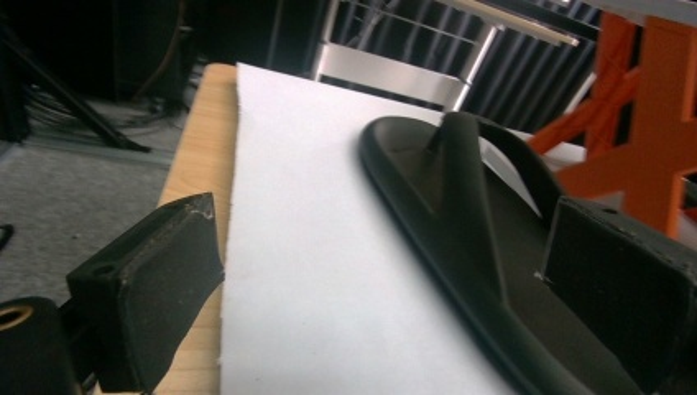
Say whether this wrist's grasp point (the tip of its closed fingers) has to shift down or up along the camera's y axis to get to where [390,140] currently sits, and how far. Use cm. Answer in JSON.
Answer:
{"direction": "up", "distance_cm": 5.4}

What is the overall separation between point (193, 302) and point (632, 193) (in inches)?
11.15

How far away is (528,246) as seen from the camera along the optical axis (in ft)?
0.726

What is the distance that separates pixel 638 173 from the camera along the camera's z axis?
0.240m

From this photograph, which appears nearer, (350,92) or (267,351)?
(267,351)

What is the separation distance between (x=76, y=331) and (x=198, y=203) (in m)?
0.035

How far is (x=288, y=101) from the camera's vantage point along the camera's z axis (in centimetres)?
34.9

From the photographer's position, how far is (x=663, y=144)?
22.9cm

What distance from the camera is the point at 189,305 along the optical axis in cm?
7.9

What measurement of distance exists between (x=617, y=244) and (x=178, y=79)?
63.89 inches

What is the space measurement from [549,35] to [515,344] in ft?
6.875

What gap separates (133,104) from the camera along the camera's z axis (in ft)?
4.690

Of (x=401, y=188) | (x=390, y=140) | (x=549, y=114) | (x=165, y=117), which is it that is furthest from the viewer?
(x=549, y=114)

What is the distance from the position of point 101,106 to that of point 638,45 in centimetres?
170.9

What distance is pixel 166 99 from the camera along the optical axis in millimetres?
1452

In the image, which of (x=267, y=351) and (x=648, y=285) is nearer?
(x=648, y=285)

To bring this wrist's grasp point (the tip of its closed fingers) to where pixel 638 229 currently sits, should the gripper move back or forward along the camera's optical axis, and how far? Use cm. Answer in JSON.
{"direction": "back", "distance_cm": 3.8}

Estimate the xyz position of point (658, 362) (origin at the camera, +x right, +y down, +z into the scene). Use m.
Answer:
(0.056, 0.030, 0.064)

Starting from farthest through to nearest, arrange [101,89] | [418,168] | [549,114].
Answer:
[549,114], [101,89], [418,168]

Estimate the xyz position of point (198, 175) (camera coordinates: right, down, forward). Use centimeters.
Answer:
(-10.4, -1.5, 24.9)

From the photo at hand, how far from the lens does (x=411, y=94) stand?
2.107 metres

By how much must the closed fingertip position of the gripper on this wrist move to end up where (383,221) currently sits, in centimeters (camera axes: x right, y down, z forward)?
(1.4, 0.9, 12.3)

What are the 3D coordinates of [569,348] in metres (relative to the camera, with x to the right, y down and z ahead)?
(0.102, 0.069, 0.162)

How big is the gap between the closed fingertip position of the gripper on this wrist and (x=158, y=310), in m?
0.066

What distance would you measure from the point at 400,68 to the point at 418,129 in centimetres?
182.3

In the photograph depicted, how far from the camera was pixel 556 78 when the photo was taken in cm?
227.6

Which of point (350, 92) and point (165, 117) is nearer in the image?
point (350, 92)
